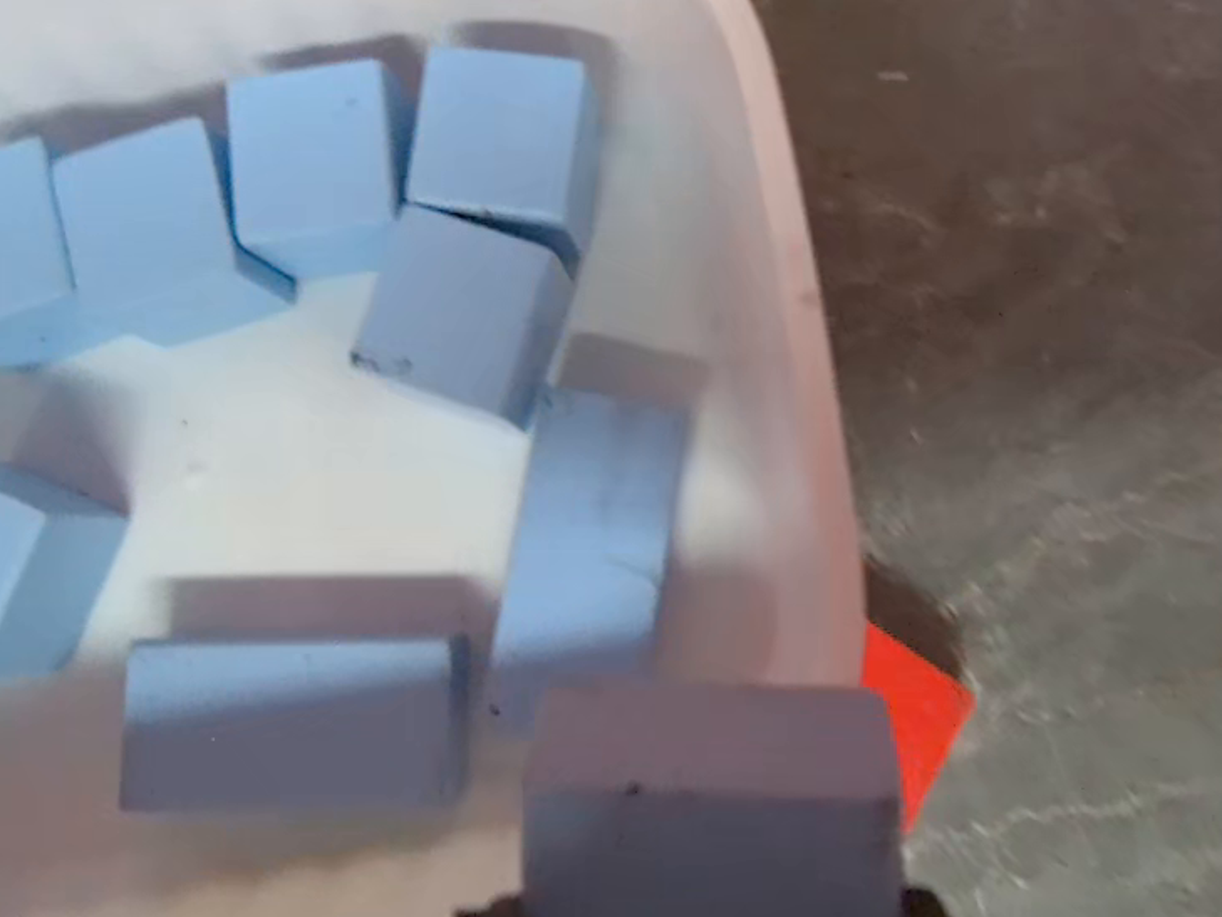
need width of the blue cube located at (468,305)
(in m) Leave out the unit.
0.034
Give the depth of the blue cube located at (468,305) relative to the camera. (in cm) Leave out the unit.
20.2
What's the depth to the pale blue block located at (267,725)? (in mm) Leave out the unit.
205
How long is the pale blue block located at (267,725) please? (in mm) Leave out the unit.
62
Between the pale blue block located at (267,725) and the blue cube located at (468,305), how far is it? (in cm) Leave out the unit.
8.0
